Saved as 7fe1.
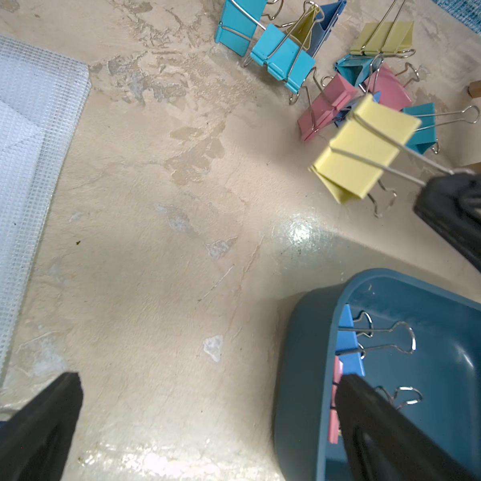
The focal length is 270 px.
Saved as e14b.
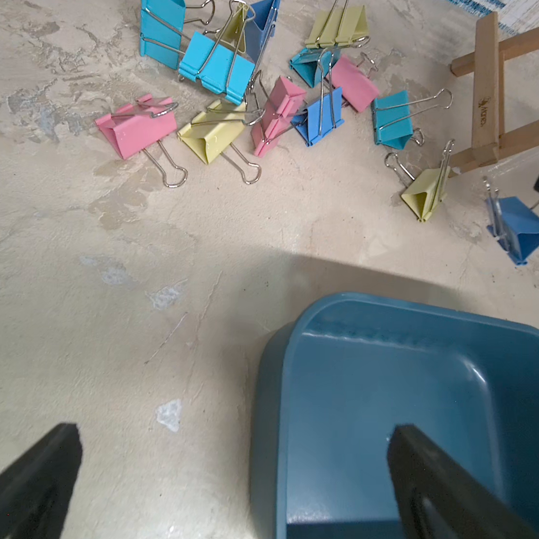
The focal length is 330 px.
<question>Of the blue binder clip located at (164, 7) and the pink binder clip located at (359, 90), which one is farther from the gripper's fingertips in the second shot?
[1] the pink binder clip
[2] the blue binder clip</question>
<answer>[1] the pink binder clip</answer>
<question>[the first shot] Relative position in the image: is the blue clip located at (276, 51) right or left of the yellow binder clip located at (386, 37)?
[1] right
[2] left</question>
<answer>[2] left</answer>
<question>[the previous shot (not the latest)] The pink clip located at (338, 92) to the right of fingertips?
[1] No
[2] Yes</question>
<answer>[2] Yes</answer>
